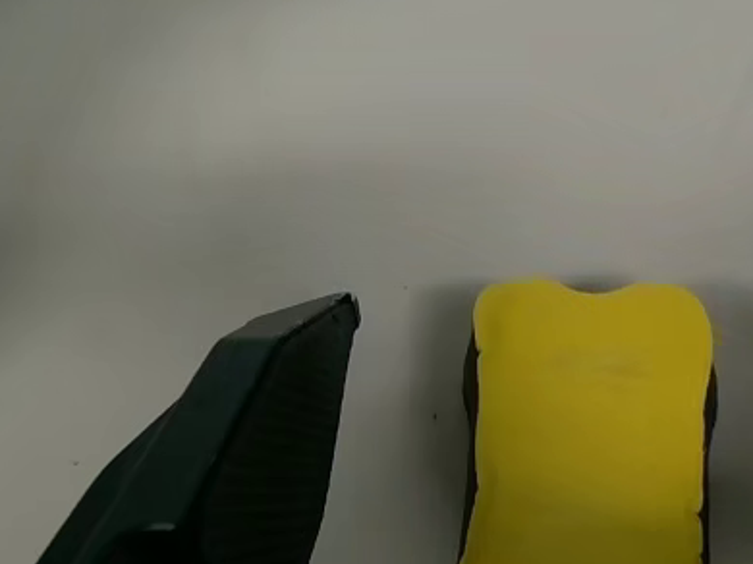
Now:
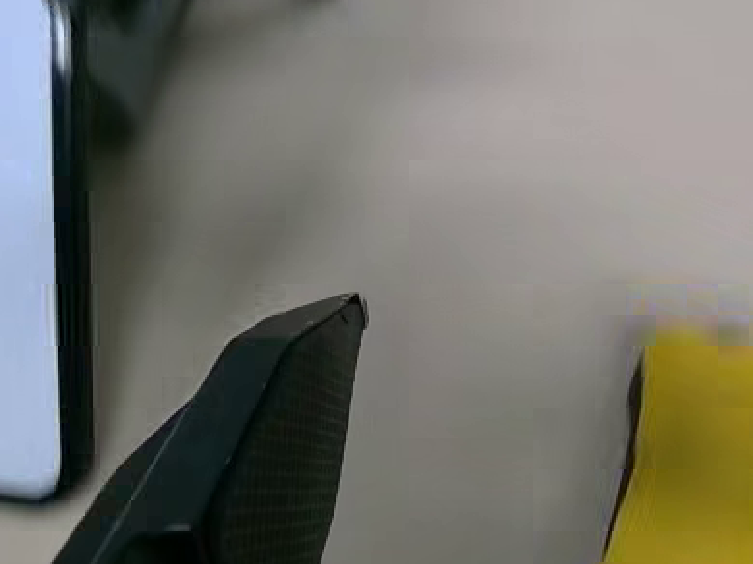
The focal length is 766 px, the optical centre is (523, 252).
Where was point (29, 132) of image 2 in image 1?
out of view
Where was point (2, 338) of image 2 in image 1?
out of view
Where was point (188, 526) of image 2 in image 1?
on the gripper
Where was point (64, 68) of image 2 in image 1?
out of view
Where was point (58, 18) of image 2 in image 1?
out of view
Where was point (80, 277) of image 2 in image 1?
out of view
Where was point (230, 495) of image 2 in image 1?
on the gripper
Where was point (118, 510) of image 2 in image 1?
on the gripper
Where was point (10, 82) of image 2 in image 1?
out of view
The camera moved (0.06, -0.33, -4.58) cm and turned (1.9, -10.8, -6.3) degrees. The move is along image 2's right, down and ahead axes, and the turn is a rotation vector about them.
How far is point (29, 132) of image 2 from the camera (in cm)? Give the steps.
Match in image 1: out of view, so can't triangulate
Depth by eye ≈ 15.7 cm
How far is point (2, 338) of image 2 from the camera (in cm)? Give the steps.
Match in image 1: out of view, so can't triangulate
Depth by eye ≈ 16.5 cm
